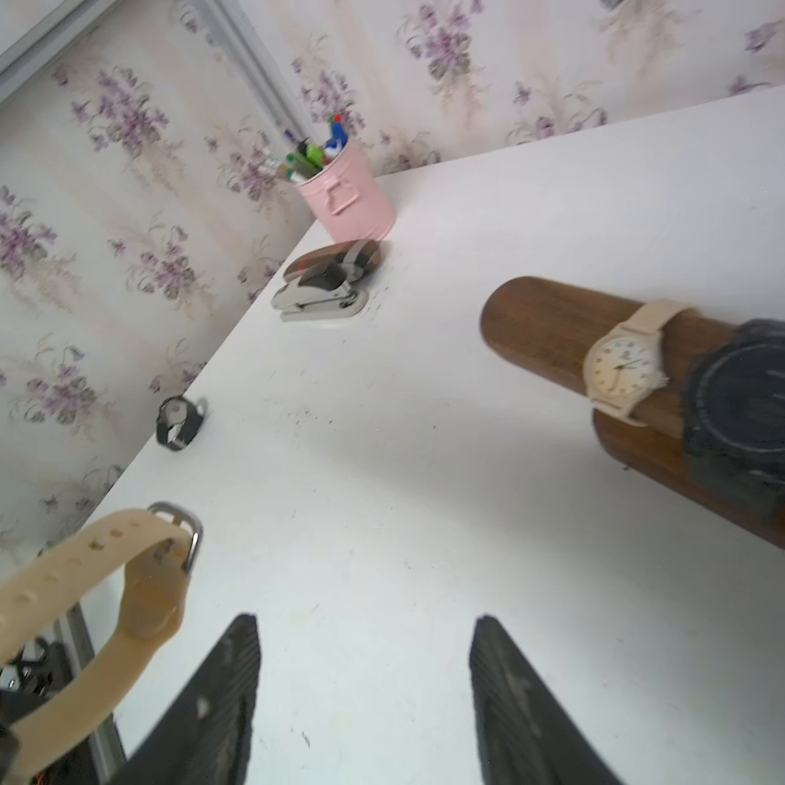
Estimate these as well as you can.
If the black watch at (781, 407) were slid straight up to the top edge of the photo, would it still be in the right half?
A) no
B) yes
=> B) yes
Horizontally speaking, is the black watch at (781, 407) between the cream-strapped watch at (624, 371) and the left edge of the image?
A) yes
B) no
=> B) no
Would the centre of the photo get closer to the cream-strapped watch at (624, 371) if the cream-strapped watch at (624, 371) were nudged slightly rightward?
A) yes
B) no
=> B) no
